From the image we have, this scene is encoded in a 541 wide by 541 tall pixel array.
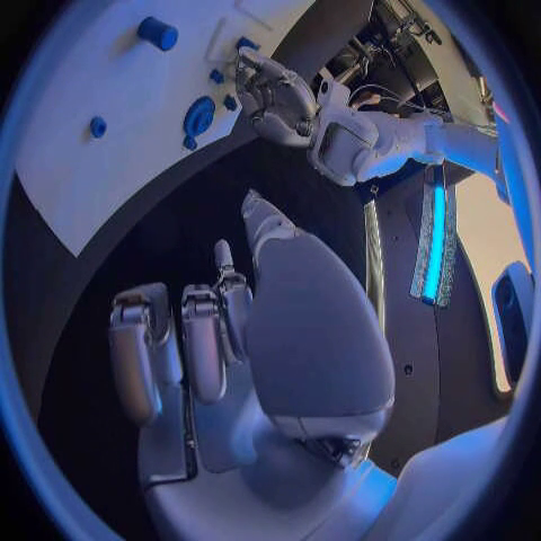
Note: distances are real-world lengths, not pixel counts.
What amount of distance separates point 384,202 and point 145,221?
10.695ft

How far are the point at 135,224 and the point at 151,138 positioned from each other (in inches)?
7.03

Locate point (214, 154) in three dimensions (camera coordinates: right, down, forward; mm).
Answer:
(-149, -269, 379)

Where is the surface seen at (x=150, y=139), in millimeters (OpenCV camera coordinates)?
(-155, -141, 138)

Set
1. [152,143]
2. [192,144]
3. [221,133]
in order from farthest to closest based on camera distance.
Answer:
1. [221,133]
2. [192,144]
3. [152,143]

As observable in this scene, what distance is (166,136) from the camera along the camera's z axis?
0.163 m

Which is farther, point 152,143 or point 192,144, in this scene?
point 192,144

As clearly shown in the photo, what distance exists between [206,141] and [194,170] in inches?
3.78

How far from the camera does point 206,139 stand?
26.7 cm

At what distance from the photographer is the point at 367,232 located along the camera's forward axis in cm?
212.1

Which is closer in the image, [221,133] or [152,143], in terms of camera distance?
[152,143]

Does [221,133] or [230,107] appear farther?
[221,133]

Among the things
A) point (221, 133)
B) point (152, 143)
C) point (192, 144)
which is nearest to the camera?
point (152, 143)

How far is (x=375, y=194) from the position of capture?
7.781 ft

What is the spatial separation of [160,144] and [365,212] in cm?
313.7

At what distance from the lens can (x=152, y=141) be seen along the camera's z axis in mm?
145

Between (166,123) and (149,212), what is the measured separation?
190mm

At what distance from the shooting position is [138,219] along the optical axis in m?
0.240

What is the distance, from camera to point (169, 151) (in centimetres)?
19.4

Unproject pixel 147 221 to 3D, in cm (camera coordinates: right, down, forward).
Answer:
(-26.4, -8.8, 26.9)

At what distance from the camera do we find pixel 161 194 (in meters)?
0.278

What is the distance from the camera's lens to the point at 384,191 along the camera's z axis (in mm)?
2290

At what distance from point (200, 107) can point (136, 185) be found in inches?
5.39
